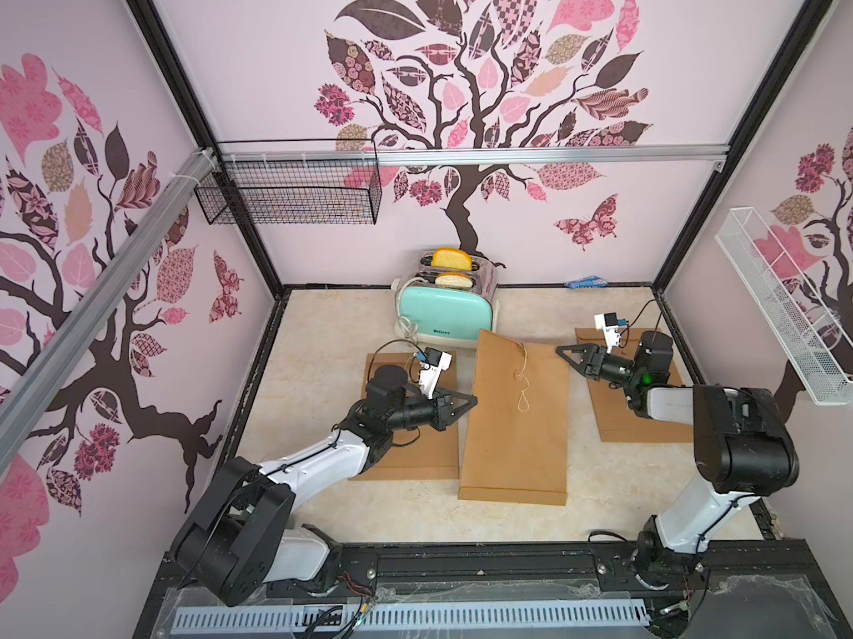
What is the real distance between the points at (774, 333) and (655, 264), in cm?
46.9
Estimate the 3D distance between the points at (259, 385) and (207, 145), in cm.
57.0
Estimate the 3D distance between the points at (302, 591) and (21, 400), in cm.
49.3
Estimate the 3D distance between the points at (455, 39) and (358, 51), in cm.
19.1
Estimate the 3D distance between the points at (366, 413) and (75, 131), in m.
0.614
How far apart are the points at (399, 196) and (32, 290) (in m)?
0.727
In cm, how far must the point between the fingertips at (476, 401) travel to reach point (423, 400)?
11.8
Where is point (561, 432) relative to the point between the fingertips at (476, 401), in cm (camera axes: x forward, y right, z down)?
8.3, 19.1, 8.3
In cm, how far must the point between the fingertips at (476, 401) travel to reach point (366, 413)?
22.5
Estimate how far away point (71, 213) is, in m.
0.586
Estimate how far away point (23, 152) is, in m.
0.532
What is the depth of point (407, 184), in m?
1.024
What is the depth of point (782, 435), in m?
0.502
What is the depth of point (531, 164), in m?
0.985
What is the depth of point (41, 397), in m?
0.518
